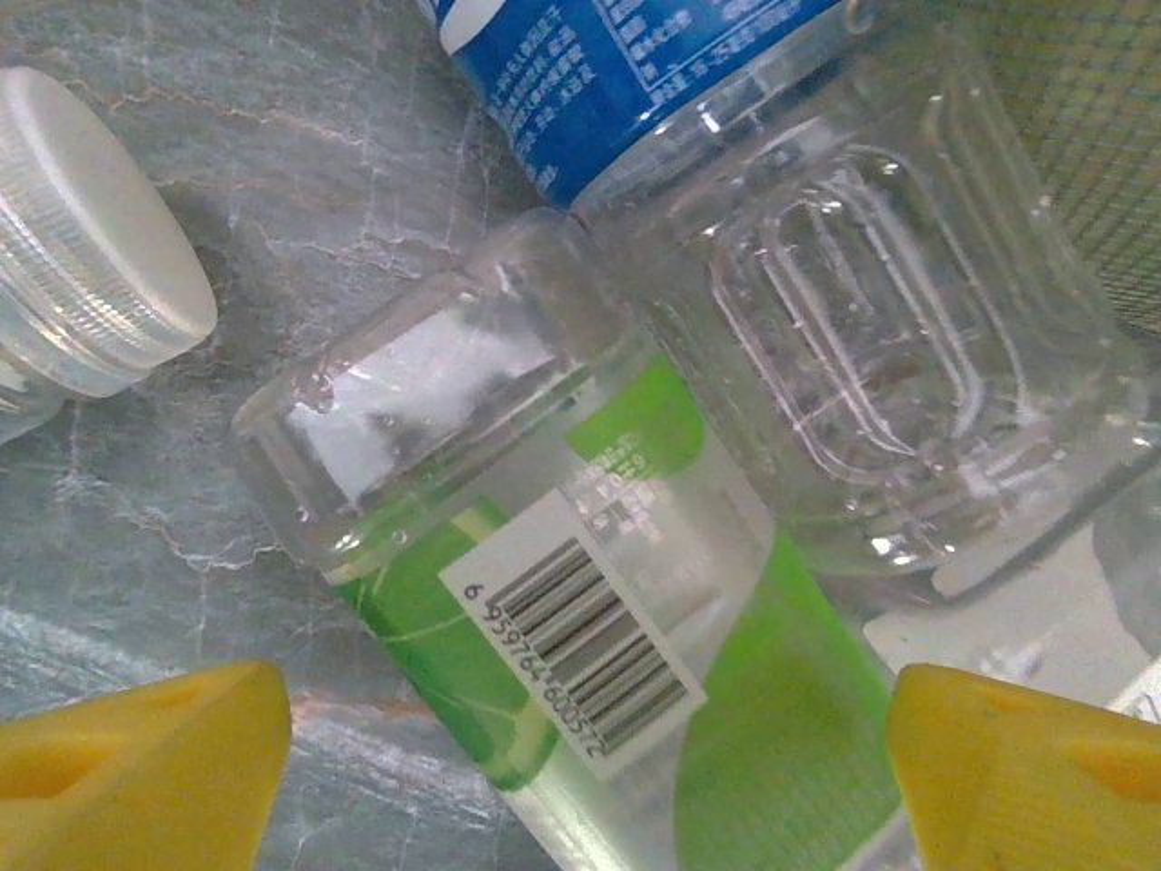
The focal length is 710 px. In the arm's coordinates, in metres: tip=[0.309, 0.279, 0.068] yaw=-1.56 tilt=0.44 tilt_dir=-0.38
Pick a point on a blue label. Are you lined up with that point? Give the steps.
Blue label: pixel (626, 69)
Going straight down, the gripper lands at: (590, 696)
Error right in the picture ≈ 0.004 m
Error up in the picture ≈ 0.079 m
Picture right, in the arm's axes = (cos(yaw), sin(yaw)) = (cos(-1.56), sin(-1.56)) = (0.011, -1.000)
Picture up, in the arm's axes = (-sin(yaw), cos(yaw)) = (1.000, 0.011)
Move = error right · picture right + error up · picture up = 0.004 · (0.011, -1.000) + 0.079 · (1.000, 0.011) = (0.079, -0.003) m
Goal = tip + move = (0.309, 0.279) + (0.079, -0.003) = (0.388, 0.276) m
Length of the move = √(0.079² + (-0.003)²) = 0.079 m
Lined up (within 0.02 m)? 0.079 ≥ 0.02, so no
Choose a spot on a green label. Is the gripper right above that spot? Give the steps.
Green label: pixel (599, 617)
Going straight down, the gripper lands at: (590, 696)
Error right in the picture ≈ 0.000 m
Error up in the picture ≈ 0.013 m
Picture right, in the arm's axes = (cos(yaw), sin(yaw)) = (cos(-1.56), sin(-1.56)) = (0.011, -1.000)
Picture up, in the arm's axes = (-sin(yaw), cos(yaw)) = (1.000, 0.011)
Move = error right · picture right + error up · picture up = 0.000 · (0.011, -1.000) + 0.013 · (1.000, 0.011) = (0.013, 0.000) m
Goal = tip + move = (0.309, 0.279) + (0.013, 0.000) = (0.322, 0.279) m
Length of the move = √(0.013² + 0.000²) = 0.013 m
Lined up (within 0.02 m)? 0.013 < 0.02, so yes
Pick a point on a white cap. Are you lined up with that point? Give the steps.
White cap: pixel (91, 236)
Going straight down, the gripper lands at: (590, 696)
Error right in the picture ≈ -0.059 m
Error up in the picture ≈ 0.059 m
Picture right, in the arm's axes = (cos(yaw), sin(yaw)) = (cos(-1.56), sin(-1.56)) = (0.011, -1.000)
Picture up, in the arm's axes = (-sin(yaw), cos(yaw)) = (1.000, 0.011)
Move = error right · picture right + error up · picture up = -0.059 · (0.011, -1.000) + 0.059 · (1.000, 0.011) = (0.058, 0.060) m
Goal = tip + move = (0.309, 0.279) + (0.058, 0.060) = (0.367, 0.339) m
Length of the move = √(0.058² + 0.060²) = 0.083 m
Lined up (within 0.02 m)? 0.083 ≥ 0.02, so no
